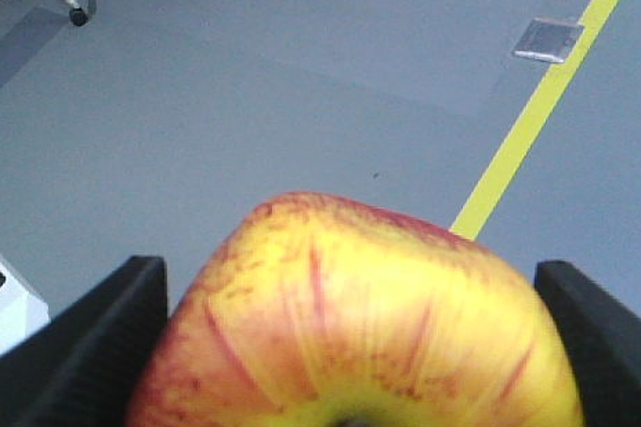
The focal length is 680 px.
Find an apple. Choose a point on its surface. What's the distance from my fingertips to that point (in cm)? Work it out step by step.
Where the fingertips would meet: at (355, 306), depth ≈ 12.0 cm
Apple: at (350, 348), depth ≈ 9.1 cm
Ahead = object depth − fingertip depth = 9.1 − 12.0 = -2.9 cm
Right of the fingertips ≈ -0.1 cm
Down from the fingertips ≈ -0.2 cm
Distance = √(ahead² + right² + down²) = √((-2.9)² + (-0.1)² + (-0.2)²) = 2.9 cm
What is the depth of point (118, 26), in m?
2.253
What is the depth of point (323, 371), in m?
0.091
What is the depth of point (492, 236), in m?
1.292
